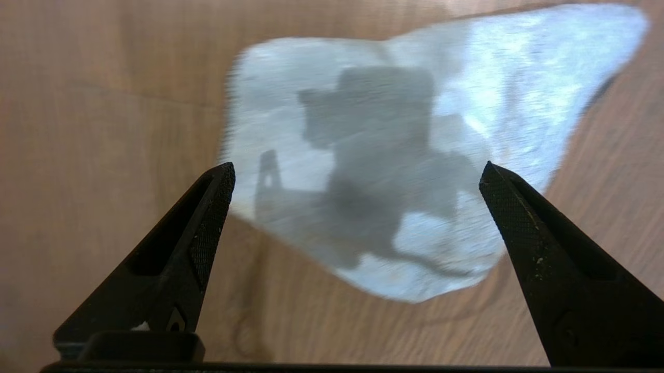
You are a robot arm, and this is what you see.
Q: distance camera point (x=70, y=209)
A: It's roughly 25.6 centimetres from the lens.
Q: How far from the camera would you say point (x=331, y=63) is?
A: 18.9 centimetres.
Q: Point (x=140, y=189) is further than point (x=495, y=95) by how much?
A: 5.7 centimetres.
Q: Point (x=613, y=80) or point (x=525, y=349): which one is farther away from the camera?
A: Point (x=525, y=349) is farther.
